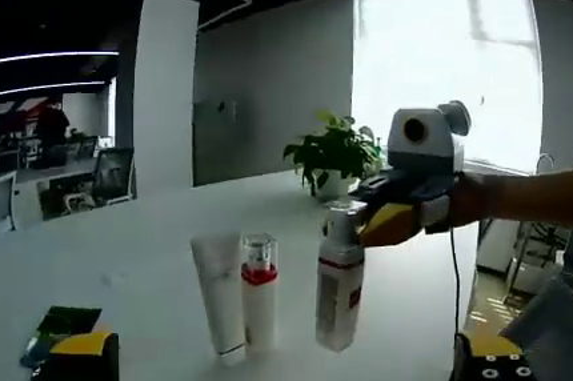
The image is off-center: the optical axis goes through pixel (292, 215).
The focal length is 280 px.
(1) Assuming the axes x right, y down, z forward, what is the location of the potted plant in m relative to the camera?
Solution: (0.191, -0.205, 1.046)
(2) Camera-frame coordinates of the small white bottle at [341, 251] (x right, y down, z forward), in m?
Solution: (0.036, 0.028, 0.190)
